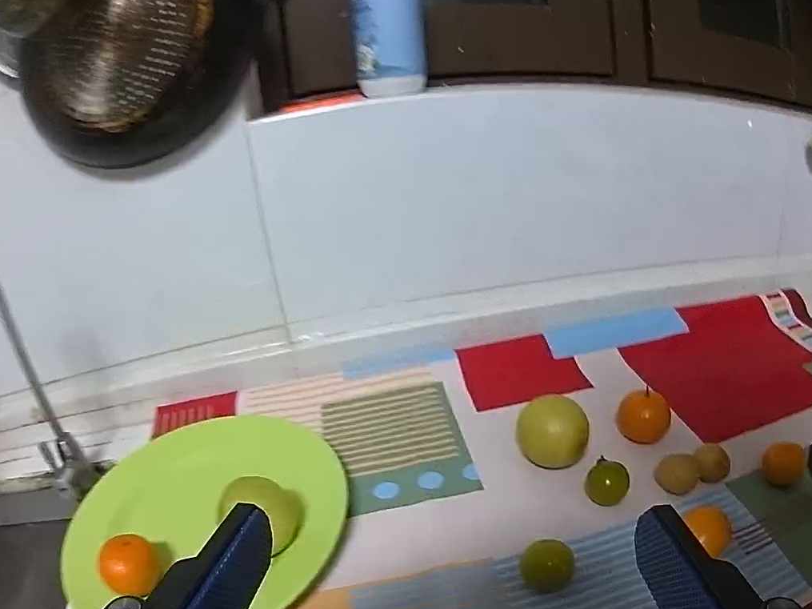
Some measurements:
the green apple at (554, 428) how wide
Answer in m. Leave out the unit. 0.049
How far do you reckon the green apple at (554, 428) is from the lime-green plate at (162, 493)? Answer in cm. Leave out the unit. 29.4
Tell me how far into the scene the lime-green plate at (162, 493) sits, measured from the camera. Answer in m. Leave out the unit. 0.323
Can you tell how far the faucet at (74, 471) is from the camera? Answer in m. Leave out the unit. 0.329
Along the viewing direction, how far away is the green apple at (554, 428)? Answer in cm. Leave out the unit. 31.5
